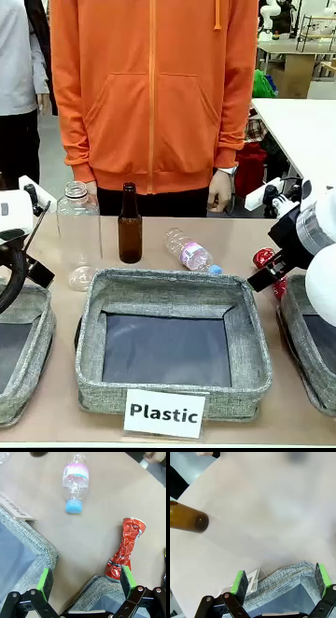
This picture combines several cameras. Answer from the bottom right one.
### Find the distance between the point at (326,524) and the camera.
Approximately 216 mm.

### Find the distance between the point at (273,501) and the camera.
Approximately 253 mm.

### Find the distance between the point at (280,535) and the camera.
Approximately 242 mm.

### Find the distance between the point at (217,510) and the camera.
Approximately 293 mm.

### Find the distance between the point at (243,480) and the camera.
Approximately 280 mm.

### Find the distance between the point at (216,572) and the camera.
Approximately 278 mm.

